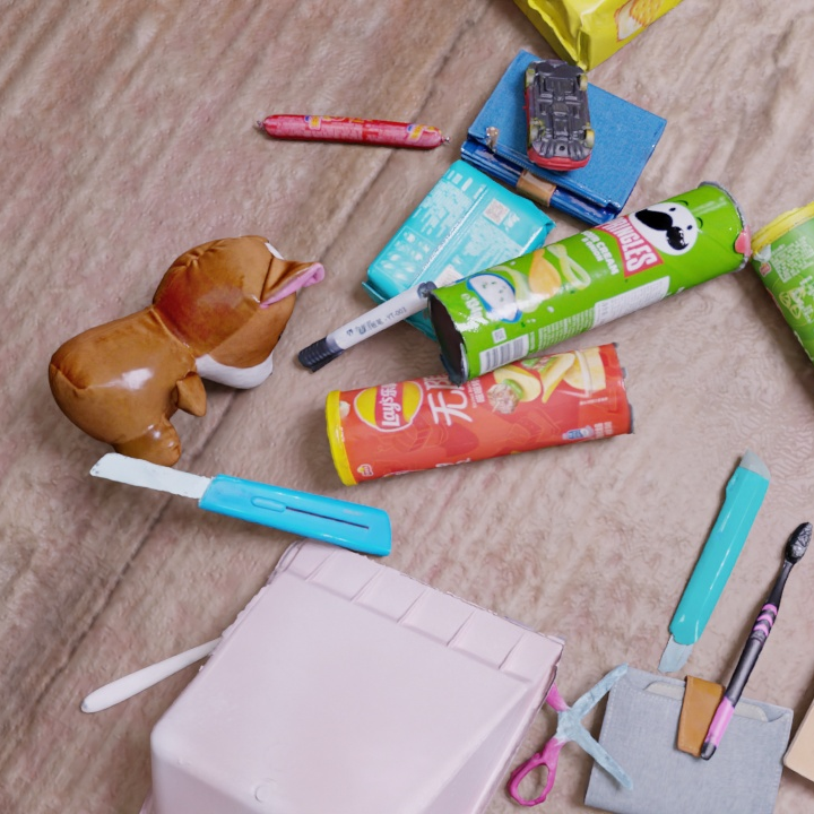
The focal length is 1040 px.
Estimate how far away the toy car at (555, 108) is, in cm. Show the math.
Opposite edges: (557, 60), (561, 170)
Physical span ~ 8.2 cm
Span in pixels = sqrt((561 - 557)**2 + (170 - 60)**2) = 110 px
Distance = focal length * physical span / span in pixels = 1040 * 8.2 / 110 = 77.5 cm
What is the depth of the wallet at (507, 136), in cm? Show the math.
Opposite edges: (488, 97), (638, 178)
Physical span ~ 13.2 cm
Span in pixels = sqrt((638 - 488)**2 + (178 - 97)**2) = 170 px
Distance = focal length * physical span / span in pixels = 1040 * 13.2 / 170 = 80.8 cm
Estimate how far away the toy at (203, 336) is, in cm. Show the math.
Opposite edges: (87, 434), (278, 253)
Physical span ~ 19.1 cm
Span in pixels = sqrt((278 - 87)**2 + (434 - 253)**2) = 263 px
Distance = focal length * physical span / span in pixels = 1040 * 19.1 / 263 = 75.5 cm
